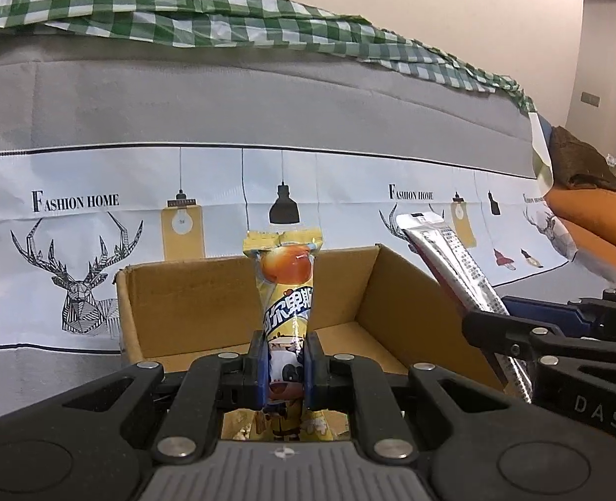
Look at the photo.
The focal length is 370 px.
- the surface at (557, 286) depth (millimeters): 770
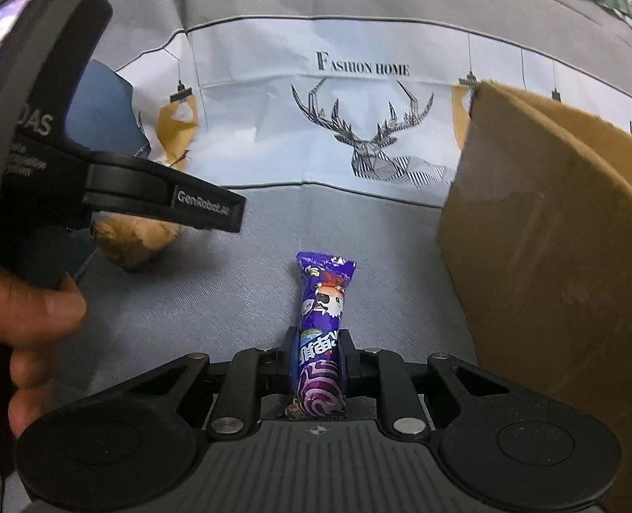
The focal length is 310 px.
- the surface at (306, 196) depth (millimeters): 260
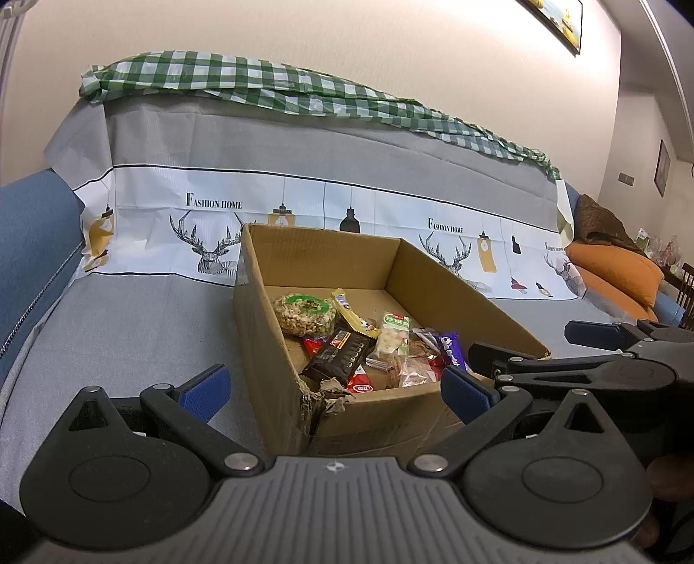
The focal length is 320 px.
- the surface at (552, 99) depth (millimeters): 1082
